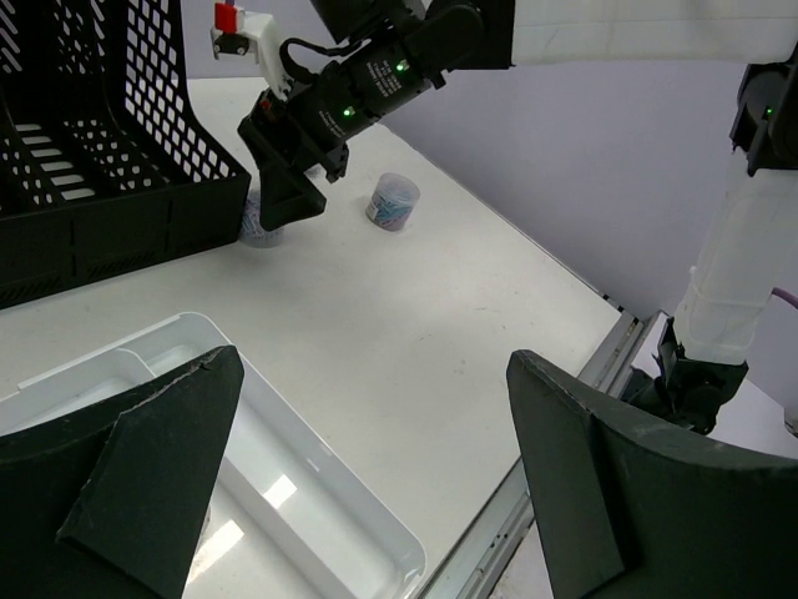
Question: The gripper tips — how far from the tray @ column 328, row 539?
1. 26 centimeters 2. 56 centimeters
Answer: 1.

